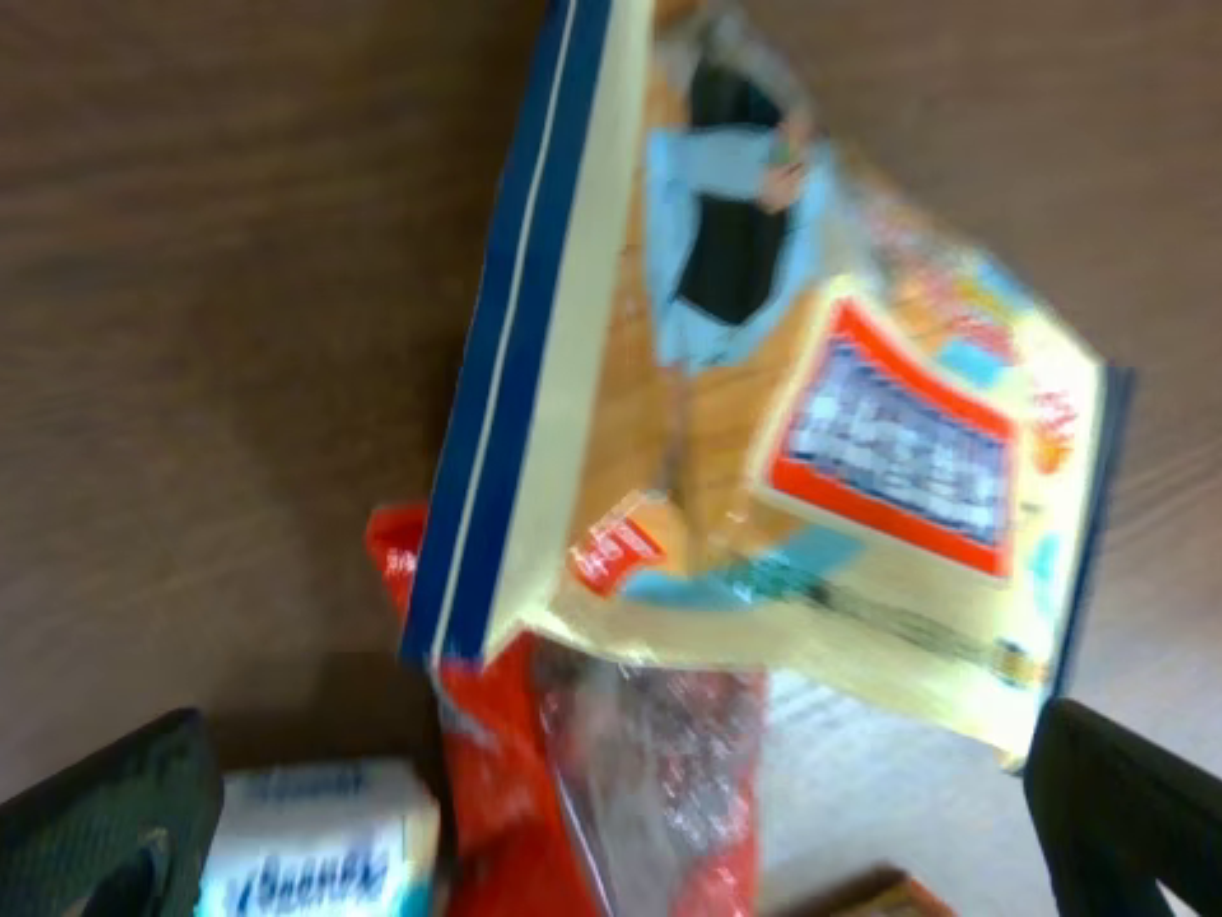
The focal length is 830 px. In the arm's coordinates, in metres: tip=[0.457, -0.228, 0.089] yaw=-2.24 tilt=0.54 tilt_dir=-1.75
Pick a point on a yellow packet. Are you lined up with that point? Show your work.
Yellow packet: at (782, 441)
Going straight down, the gripper lands at: (495, 617)
Gap right in the picture ≈ 0.063 m
Gap up in the picture ≈ 0.022 m
Picture right, in the arm's axes = (cos(yaw), sin(yaw)) = (cos(-2.24), sin(-2.24)) = (-0.620, -0.784)
Picture up, in the arm's axes = (-sin(yaw), cos(yaw)) = (0.784, -0.620)
Move = gap right * picture right + gap up * picture up = 0.063 * (-0.620, -0.784) + 0.022 * (0.784, -0.620) = (-0.022, -0.063) m
New position = tip + move = (0.457, -0.228) + (-0.022, -0.063) = (0.435, -0.291) m
Distance to move = sqrt((-0.022)^2 + (-0.063)^2) = 0.067 m
Lined up (within 0.02 m)? 0.067 >= 0.02, so no
